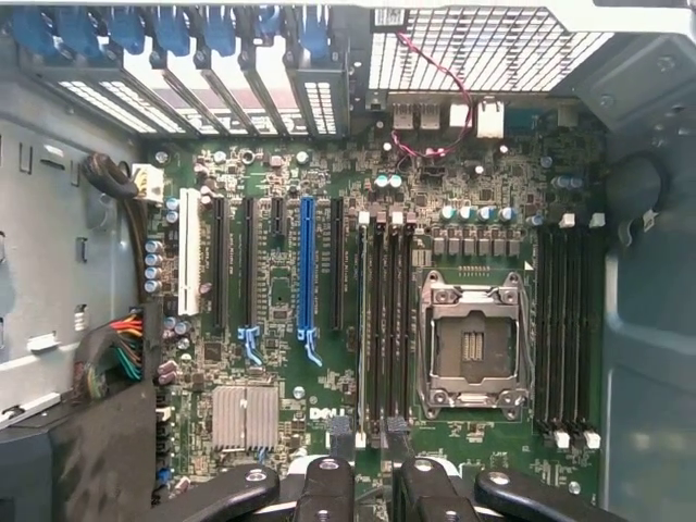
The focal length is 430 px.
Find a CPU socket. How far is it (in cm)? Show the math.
Pixel: (472, 328)
Edge pixels: (473, 406), (475, 286)
Apparent span = sqrt((475 - 473)^2 + (406 - 286)^2) = 120 px
True span: about 8.4 cm
Distance = focal length * true span / apparent span = 430 * 8.4 / 120 = 30.1 cm
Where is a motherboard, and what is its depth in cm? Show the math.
Pixel: (365, 283)
Edge pixels: (163, 306), (601, 306)
Apparent span = 601 - 163 = 438 px
True span: about 30.8 cm
Distance = focal length * true span / apparent span = 430 * 30.8 / 438 = 30.2 cm
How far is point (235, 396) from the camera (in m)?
0.29
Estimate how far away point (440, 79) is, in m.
0.25
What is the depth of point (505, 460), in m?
0.30
